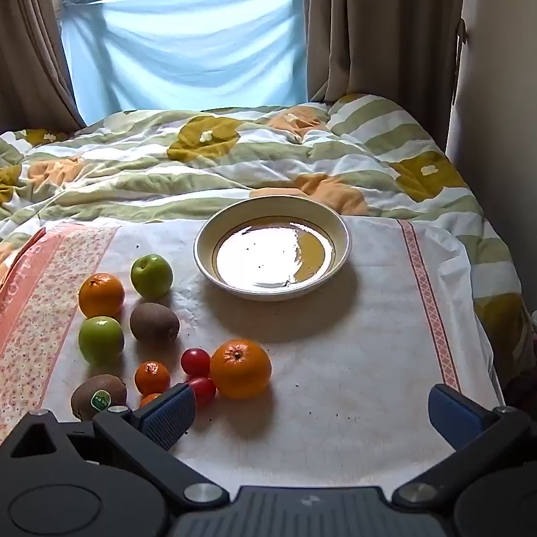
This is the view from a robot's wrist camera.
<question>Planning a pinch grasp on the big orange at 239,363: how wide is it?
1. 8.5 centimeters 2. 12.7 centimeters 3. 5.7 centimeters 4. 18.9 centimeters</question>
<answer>3.</answer>
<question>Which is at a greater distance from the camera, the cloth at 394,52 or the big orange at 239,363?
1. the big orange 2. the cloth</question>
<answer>2.</answer>
